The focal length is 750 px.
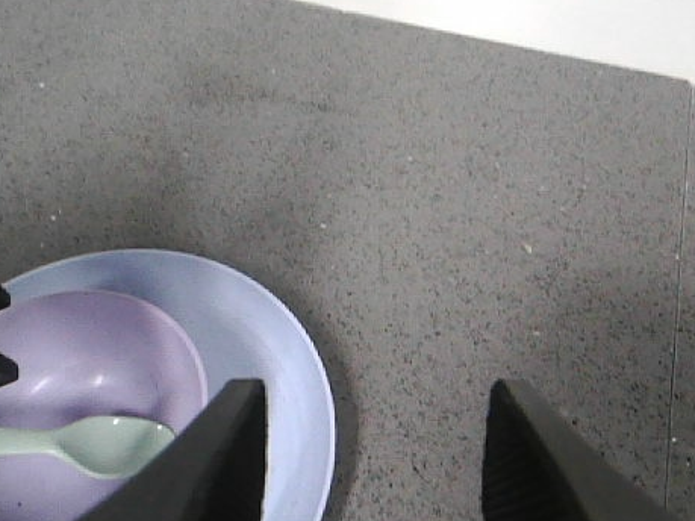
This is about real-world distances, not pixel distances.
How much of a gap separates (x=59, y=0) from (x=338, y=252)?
12.95 inches

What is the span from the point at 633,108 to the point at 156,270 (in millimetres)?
344

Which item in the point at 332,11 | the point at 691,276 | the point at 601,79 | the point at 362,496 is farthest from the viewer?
the point at 332,11

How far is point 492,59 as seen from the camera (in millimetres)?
553

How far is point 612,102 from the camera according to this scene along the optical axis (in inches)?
20.66

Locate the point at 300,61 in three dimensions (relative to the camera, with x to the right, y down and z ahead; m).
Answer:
(-0.034, -0.148, 0.554)

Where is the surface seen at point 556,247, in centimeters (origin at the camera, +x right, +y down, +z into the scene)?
(12.8, -0.8, 45.2)

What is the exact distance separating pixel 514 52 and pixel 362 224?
202 mm

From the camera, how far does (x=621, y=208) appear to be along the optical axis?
470mm

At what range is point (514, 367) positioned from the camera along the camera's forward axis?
0.404 m

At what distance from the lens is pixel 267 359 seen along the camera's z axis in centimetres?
39.3

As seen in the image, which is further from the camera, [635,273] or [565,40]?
[565,40]

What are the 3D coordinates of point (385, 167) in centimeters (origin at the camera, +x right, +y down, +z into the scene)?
(2.5, -6.2, 49.2)

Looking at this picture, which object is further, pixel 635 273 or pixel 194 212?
pixel 194 212

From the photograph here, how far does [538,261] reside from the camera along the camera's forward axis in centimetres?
44.6

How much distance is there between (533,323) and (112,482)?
23.5 centimetres

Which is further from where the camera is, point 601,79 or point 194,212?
point 601,79

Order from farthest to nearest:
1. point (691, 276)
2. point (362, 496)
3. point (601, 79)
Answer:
point (601, 79), point (691, 276), point (362, 496)

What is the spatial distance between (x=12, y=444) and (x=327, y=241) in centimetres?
20.0

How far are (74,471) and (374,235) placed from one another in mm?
208

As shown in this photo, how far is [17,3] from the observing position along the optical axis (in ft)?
1.946

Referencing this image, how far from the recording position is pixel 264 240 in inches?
17.97

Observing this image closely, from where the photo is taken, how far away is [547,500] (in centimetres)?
8.6
